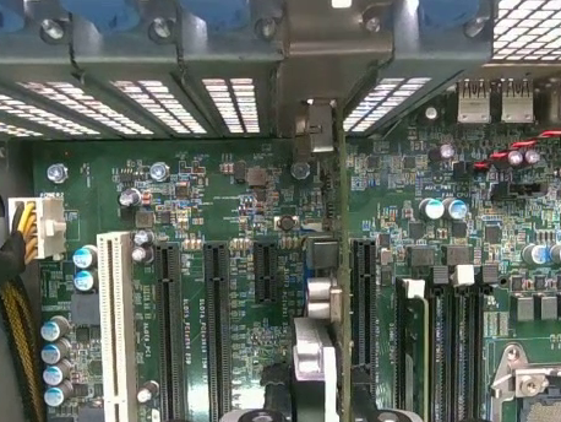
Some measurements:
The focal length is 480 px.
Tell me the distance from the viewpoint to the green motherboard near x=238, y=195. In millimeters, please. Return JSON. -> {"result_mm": 204}
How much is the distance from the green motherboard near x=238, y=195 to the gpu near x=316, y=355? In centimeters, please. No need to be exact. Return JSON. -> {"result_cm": 9}
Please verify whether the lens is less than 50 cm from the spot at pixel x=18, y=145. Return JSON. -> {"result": true}
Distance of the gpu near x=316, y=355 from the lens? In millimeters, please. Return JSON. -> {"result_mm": 129}
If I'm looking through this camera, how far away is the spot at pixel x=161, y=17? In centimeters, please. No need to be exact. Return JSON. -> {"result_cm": 9}
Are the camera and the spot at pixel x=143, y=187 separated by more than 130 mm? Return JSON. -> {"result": true}
